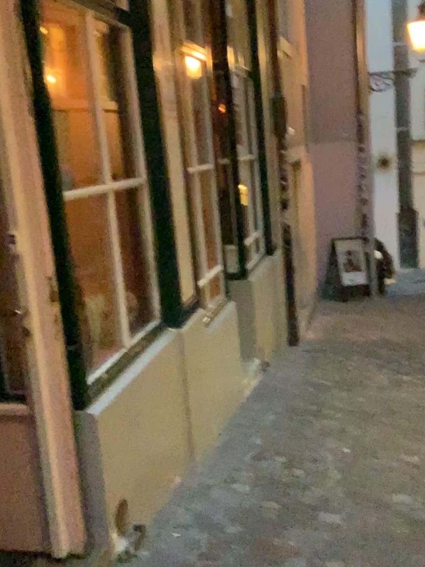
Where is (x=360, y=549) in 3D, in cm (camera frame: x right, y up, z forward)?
(59, -106, 308)

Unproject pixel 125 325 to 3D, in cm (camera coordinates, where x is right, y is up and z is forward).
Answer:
(-43, -21, 387)

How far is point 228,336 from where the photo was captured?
16.0 ft

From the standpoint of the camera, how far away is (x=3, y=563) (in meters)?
2.89

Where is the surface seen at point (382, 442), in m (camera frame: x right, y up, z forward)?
(0.98, -0.92, 4.43)

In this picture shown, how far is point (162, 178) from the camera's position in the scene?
3965 mm

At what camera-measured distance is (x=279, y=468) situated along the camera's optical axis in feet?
13.4

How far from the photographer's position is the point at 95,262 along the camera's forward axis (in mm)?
3904

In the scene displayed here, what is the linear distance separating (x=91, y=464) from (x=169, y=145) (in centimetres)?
173

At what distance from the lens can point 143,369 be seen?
353 cm

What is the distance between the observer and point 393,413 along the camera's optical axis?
16.3ft

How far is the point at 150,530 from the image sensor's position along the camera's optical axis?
3.29m

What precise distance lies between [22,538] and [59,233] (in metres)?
1.18

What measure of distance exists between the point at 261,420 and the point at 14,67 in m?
2.97

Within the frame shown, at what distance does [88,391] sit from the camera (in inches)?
121
